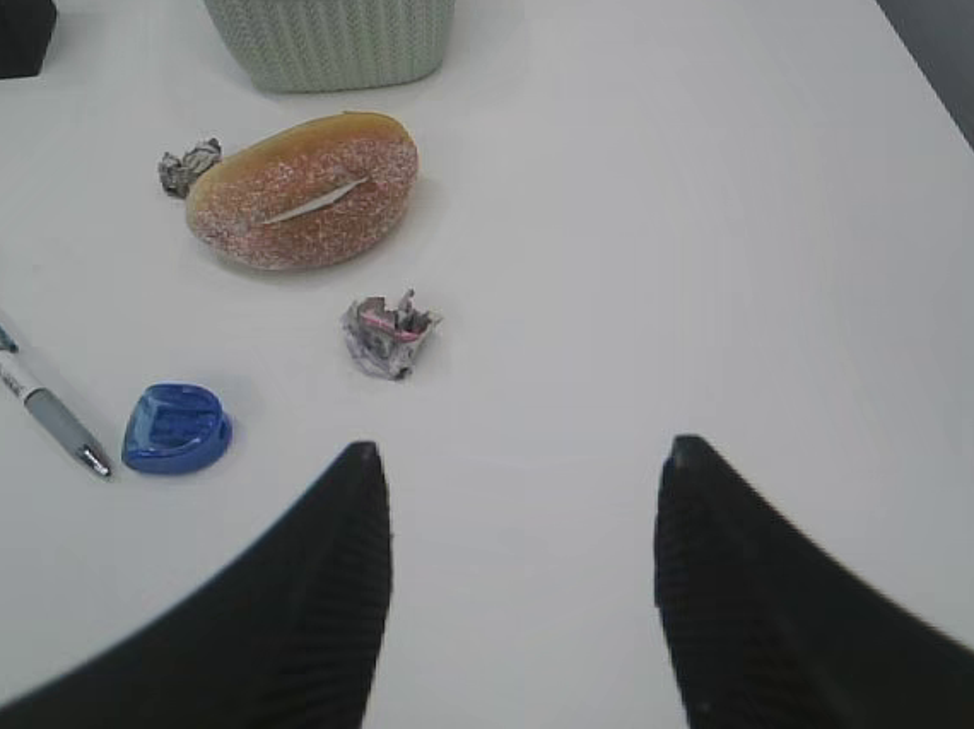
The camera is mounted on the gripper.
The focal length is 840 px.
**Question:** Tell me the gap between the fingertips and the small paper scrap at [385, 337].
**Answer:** About 256 millimeters.

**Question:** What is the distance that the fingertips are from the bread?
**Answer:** 302 millimeters from the fingertips.

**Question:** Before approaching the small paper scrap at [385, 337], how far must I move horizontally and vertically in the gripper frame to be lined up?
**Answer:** You'd move 56 millimeters left and 99 millimeters down.

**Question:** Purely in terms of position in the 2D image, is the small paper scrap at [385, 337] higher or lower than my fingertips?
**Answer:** The small paper scrap at [385, 337] is higher in the 2D image.

